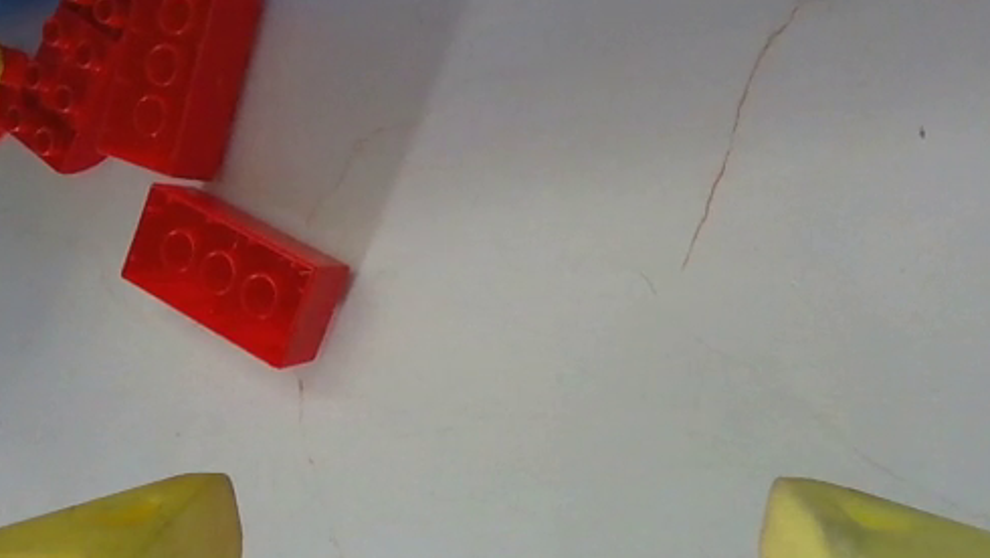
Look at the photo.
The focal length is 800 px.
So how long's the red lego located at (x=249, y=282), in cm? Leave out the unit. 6.6
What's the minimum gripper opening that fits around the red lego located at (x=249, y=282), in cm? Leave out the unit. 3.4
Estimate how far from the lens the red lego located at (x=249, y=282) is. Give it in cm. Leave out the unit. 22.8
